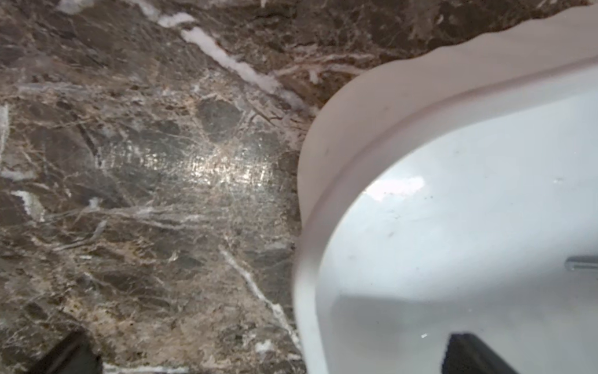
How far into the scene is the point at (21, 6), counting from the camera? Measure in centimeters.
About 11.3 centimeters from the camera.

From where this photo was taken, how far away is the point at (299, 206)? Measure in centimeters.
16.8 centimeters.

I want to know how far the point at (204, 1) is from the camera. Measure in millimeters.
Maybe 121 millimeters.

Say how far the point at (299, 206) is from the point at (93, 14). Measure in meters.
That's roughly 0.103 meters.

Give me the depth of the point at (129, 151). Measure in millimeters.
About 143 millimeters.

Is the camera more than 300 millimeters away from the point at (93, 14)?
no

